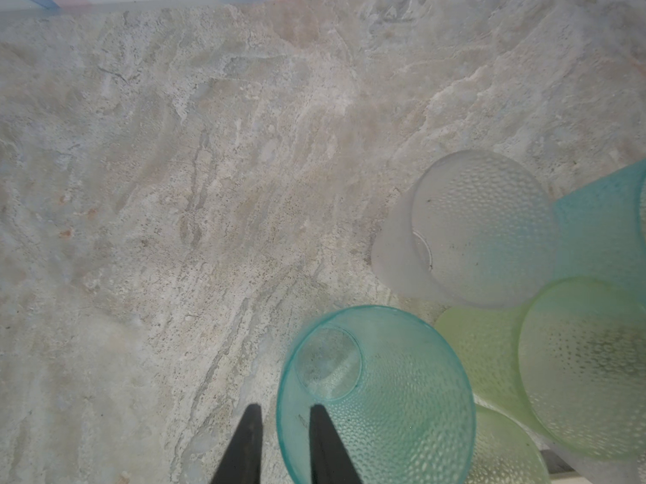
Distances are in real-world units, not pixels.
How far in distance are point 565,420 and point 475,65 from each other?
0.285 metres

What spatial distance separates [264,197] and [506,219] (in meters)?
0.169

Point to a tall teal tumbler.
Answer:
(373, 404)

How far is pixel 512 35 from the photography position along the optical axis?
316mm

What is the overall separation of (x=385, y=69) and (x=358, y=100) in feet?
0.135

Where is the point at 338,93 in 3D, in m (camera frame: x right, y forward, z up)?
(0.012, 0.276, 0.127)

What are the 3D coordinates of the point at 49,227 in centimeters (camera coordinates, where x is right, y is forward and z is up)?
(-22.6, 21.3, 1.2)

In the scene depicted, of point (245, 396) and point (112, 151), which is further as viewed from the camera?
point (112, 151)

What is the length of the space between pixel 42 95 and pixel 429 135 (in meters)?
0.350

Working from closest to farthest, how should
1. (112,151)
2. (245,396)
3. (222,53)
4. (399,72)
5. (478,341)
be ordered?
(478,341) < (245,396) < (112,151) < (222,53) < (399,72)

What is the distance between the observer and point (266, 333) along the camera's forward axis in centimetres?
22.3

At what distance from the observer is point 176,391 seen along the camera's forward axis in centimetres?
20.4

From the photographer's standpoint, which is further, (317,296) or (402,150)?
(402,150)

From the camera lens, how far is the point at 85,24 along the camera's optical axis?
25.4 centimetres

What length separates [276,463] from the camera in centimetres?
20.5

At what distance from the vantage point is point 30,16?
24.9 cm

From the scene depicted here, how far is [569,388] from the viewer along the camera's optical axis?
14.8 cm

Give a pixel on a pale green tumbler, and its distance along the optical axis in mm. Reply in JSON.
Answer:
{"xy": [596, 369], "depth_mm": 152}

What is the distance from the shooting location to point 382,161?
0.882 ft
